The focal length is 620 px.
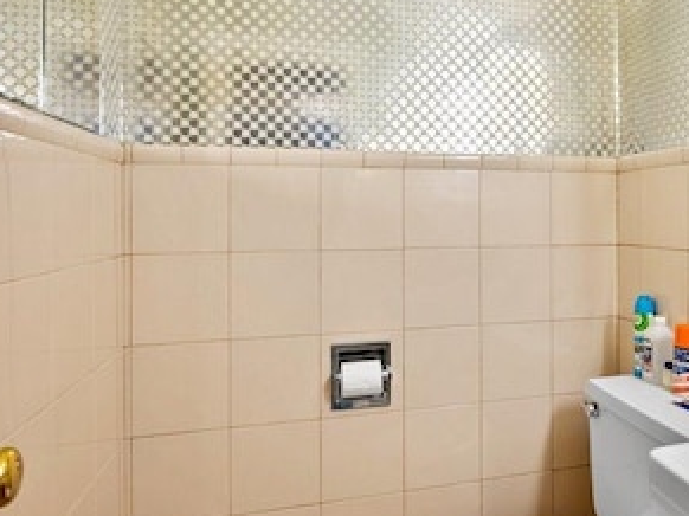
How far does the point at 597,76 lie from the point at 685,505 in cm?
136

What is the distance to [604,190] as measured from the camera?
172cm

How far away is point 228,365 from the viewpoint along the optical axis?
65.4 inches

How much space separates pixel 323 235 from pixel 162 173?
1.34 feet

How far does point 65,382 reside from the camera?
4.04ft

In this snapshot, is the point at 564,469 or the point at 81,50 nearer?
the point at 81,50

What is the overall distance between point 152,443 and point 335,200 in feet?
2.40

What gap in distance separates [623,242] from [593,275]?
133mm

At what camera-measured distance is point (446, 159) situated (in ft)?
5.46

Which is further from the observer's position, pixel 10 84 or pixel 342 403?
pixel 342 403

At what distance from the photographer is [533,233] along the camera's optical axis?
1.70m

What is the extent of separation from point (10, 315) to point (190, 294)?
2.16ft

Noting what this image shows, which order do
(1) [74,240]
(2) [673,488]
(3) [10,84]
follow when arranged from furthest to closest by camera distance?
1. (1) [74,240]
2. (3) [10,84]
3. (2) [673,488]

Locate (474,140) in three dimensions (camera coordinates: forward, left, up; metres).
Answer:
(1.71, -0.38, 0.34)

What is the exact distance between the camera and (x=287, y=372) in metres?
1.68

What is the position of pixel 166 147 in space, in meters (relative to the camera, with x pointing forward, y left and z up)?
(1.62, 0.41, 0.27)

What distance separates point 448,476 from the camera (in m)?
1.73

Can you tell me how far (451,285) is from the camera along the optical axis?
1691 millimetres

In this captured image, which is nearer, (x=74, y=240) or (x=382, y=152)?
(x=74, y=240)

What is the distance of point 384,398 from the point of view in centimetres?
169

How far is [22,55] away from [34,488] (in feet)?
2.23

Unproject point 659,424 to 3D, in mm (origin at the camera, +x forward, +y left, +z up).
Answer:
(1211, -662, -351)

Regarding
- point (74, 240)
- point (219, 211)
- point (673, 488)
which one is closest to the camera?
point (673, 488)
